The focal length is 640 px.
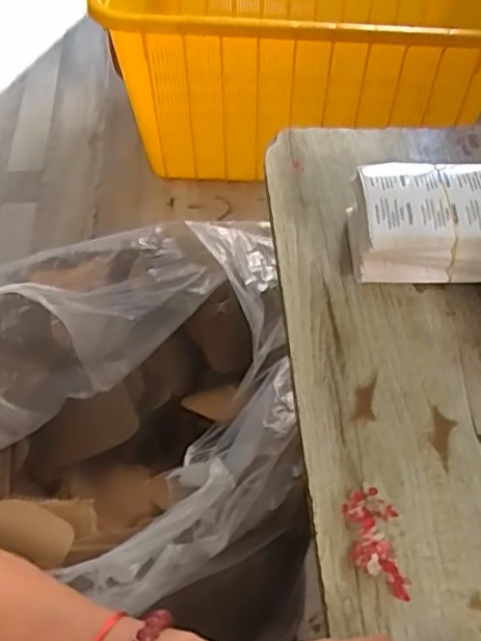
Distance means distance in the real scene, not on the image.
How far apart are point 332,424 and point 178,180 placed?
3.438 feet

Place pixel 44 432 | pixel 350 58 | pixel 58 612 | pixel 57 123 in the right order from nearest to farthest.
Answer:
pixel 58 612 → pixel 44 432 → pixel 350 58 → pixel 57 123

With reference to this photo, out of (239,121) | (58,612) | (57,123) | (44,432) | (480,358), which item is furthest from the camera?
(57,123)

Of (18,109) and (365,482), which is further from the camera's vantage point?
(18,109)

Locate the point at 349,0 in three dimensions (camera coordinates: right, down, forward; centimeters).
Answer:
(26.8, -78.4, 154.4)

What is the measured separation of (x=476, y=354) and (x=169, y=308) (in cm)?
39.3

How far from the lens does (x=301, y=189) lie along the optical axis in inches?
23.36

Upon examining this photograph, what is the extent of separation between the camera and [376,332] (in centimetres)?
50.9

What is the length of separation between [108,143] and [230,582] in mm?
1170

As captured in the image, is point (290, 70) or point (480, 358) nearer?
point (480, 358)

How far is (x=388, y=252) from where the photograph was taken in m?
0.481

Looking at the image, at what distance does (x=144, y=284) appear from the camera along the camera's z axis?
2.570 feet

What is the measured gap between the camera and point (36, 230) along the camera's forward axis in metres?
1.382

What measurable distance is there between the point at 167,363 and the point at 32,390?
165 mm

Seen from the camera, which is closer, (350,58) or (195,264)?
(195,264)

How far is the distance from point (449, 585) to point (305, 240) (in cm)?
30.0

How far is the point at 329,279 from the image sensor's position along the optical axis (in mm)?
537

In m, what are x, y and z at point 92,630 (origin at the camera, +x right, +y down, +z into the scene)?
(-0.067, 0.141, 0.299)

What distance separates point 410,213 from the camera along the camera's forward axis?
1.551 ft

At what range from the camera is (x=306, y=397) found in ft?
1.538

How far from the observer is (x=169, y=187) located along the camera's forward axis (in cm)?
142.0

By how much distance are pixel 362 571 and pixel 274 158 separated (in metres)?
0.386

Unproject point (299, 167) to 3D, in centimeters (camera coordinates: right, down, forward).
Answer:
(5.7, -14.7, 61.0)
